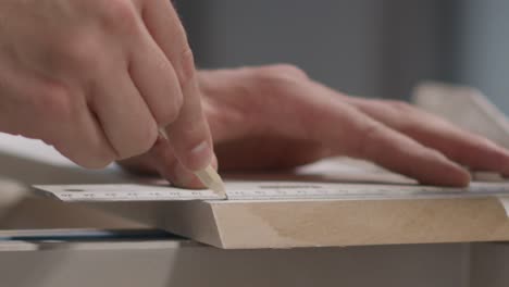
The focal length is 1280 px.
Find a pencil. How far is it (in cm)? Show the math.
Position in the image: (206, 174)
Endpoints: (159, 128), (225, 194)
Span in pixels = √((225 − 159)² + (194 − 128)²) = 93 px
True span ≈ 4.2 cm
Depth = focal length × true span / span in pixels = 1280 × 4.2 / 93 = 57.8 cm
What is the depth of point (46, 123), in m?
0.540
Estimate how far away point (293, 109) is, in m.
0.722
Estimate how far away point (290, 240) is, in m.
0.541
